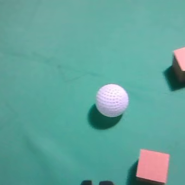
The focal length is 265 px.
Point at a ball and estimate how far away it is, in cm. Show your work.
Pixel: (111, 100)
Edges: (112, 83), (112, 117)
Size in the image = 117 − 83 = 34 px
True size ≈ 4.1 cm
Distance from the camera = focal length × true size / size in the image = 265 × 4.1 / 34 = 32.0 cm
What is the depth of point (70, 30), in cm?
41.1
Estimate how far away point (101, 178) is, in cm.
31.8
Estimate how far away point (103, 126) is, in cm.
34.3
